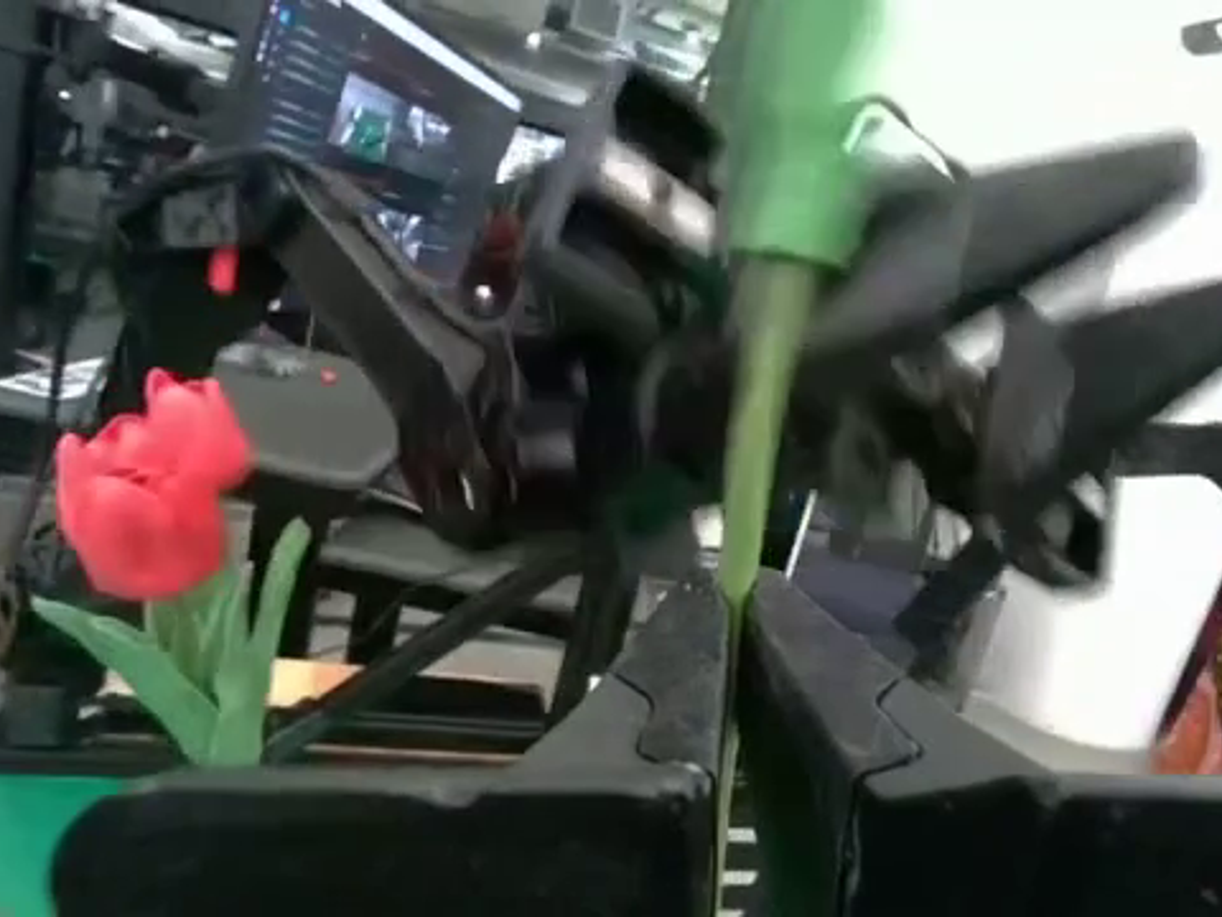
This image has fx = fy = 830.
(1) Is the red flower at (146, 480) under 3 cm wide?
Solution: no
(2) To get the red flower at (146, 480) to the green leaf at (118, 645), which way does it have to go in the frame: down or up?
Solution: down
